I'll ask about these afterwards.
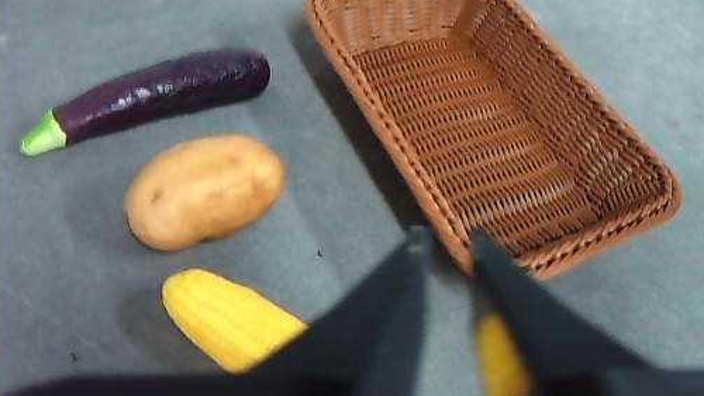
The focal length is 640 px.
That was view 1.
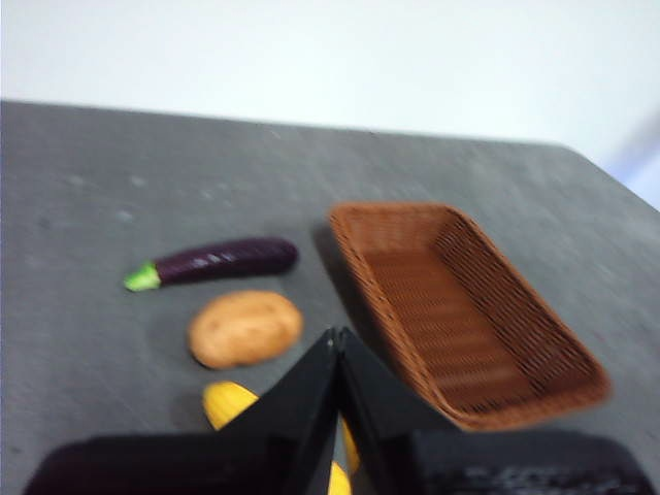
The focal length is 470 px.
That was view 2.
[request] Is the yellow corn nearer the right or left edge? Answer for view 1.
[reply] Left
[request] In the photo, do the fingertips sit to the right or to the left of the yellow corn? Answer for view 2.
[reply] Right
